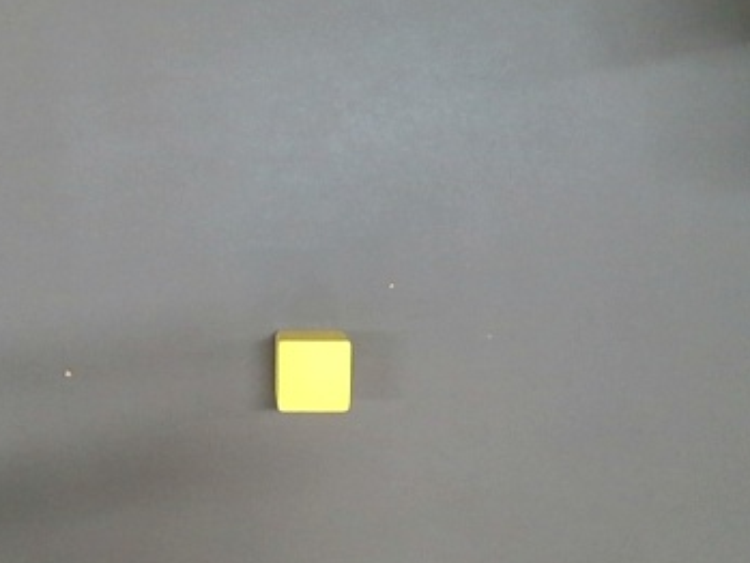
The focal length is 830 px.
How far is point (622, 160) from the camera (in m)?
0.598
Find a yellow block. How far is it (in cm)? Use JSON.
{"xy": [314, 372], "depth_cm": 57.5}
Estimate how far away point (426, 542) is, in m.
0.628
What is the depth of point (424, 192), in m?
0.599
